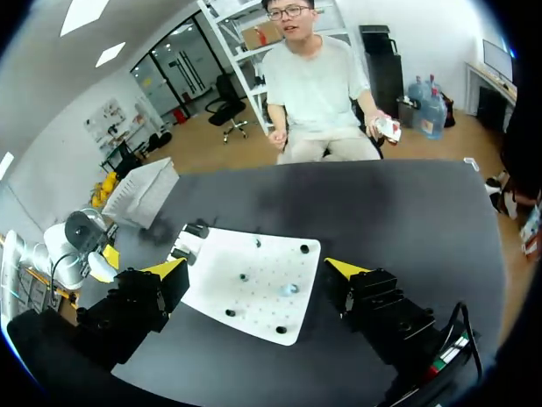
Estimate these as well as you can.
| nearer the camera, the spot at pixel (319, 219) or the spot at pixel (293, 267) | The spot at pixel (293, 267) |
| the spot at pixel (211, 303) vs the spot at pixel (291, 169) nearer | The spot at pixel (211, 303) |
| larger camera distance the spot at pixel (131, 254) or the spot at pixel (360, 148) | The spot at pixel (360, 148) |
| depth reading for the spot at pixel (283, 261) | 26.9 centimeters |
